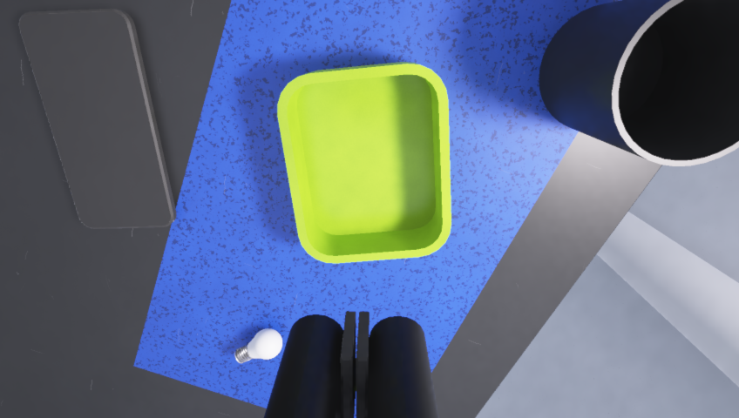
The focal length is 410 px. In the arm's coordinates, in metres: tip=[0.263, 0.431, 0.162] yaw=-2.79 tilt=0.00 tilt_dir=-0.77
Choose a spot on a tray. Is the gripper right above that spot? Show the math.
Tray: pixel (368, 161)
Where the gripper would land: (370, 140)
Error right in the image ≈ -0.001 m
Error up in the image ≈ -0.015 m
Image right, in the arm's axes = (cos(yaw), sin(yaw)) = (cos(-2.79), sin(-2.79)) = (-0.939, -0.344)
Image up, in the arm's axes = (-sin(yaw), cos(yaw)) = (0.344, -0.939)
Move = error right × image right + error up × image up = -0.001 × (-0.939, -0.344) + (-0.015) × (0.344, -0.939) = (-0.004, 0.014) m
Goal = tip + move = (0.263, 0.431) + (-0.004, 0.014) = (0.259, 0.445) m
Length of the move = √((-0.004)² + 0.014²) = 0.015 m
Lined up (within 0.02 m)? 0.015 < 0.02, so yes
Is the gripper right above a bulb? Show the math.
Bulb: pixel (261, 347)
Where the gripper would land: (370, 140)
Error right in the image ≈ -0.090 m
Error up in the image ≈ -0.175 m
Image right, in the arm's axes = (cos(yaw), sin(yaw)) = (cos(-2.79), sin(-2.79)) = (-0.939, -0.344)
Image up, in the arm's axes = (-sin(yaw), cos(yaw)) = (0.344, -0.939)
Move = error right × image right + error up × image up = -0.090 × (-0.939, -0.344) + (-0.175) × (0.344, -0.939) = (0.024, 0.195) m
Goal = tip + move = (0.263, 0.431) + (0.024, 0.195) = (0.287, 0.626) m
Length of the move = √(0.024² + 0.195²) = 0.196 m
Lined up (within 0.02 m)? 0.196 ≥ 0.02, so no
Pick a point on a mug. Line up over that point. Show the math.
Mug: pixel (657, 77)
Where the gripper would land: (370, 140)
Error right in the image ≈ 0.199 m
Error up in the image ≈ 0.048 m
Image right, in the arm's axes = (cos(yaw), sin(yaw)) = (cos(-2.79), sin(-2.79)) = (-0.939, -0.344)
Image up, in the arm's axes = (-sin(yaw), cos(yaw)) = (0.344, -0.939)
Move = error right × image right + error up × image up = 0.199 × (-0.939, -0.344) + 0.048 × (0.344, -0.939) = (-0.170, -0.114) m
Goal = tip + move = (0.263, 0.431) + (-0.170, -0.114) = (0.093, 0.317) m
Length of the move = √((-0.170)² + (-0.114)²) = 0.205 m
Already lined up (within 0.02 m)? 0.205 ≥ 0.02, so no
